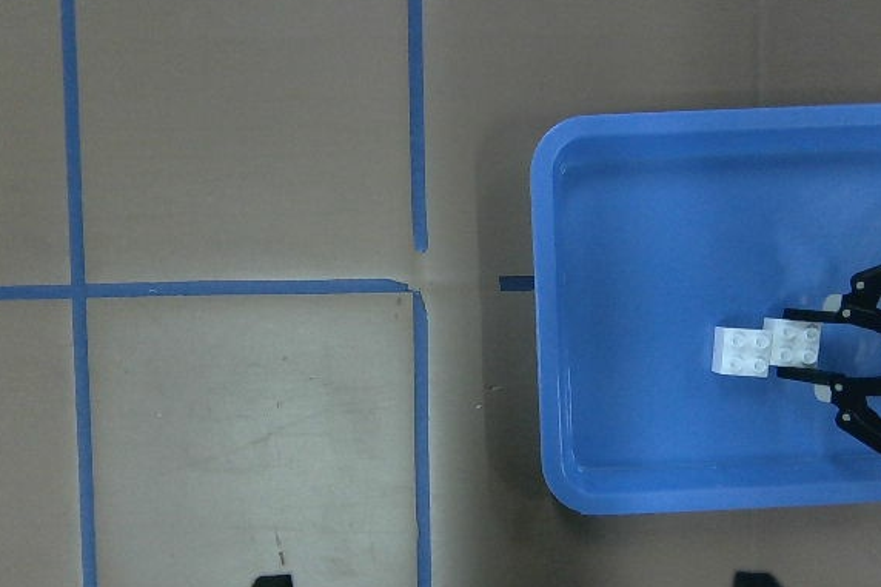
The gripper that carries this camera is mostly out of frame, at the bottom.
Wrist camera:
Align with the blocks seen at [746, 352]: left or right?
Right.
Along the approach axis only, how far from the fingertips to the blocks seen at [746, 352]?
0.330 m.
